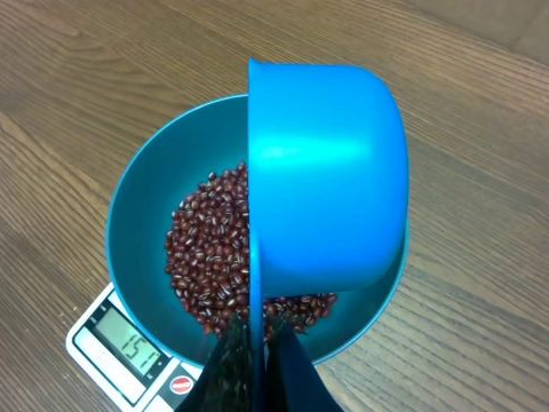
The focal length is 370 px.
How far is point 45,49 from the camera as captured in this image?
1.323 feet

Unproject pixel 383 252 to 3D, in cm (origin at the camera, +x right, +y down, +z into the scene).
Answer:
(3.2, 1.4, 11.1)

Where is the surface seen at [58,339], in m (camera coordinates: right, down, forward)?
(-0.164, 0.101, 0.278)

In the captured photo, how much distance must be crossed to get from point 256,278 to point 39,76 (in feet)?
1.35

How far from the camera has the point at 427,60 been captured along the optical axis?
0.39 m

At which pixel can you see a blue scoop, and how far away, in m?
(328,184), 0.100 m

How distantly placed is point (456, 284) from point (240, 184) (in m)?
0.18

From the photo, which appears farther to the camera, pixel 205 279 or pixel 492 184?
pixel 492 184

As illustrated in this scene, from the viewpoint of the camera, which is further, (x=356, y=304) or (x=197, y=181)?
(x=197, y=181)

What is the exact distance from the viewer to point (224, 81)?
1.246 feet

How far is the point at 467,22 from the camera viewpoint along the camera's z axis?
400 millimetres

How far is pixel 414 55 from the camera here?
0.39m

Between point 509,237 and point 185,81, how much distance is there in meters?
0.33

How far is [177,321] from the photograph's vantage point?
224 millimetres

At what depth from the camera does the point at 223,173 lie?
0.916 ft

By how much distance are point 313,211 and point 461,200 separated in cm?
26.6

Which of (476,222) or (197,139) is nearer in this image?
(197,139)

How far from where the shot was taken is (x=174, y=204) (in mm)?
264
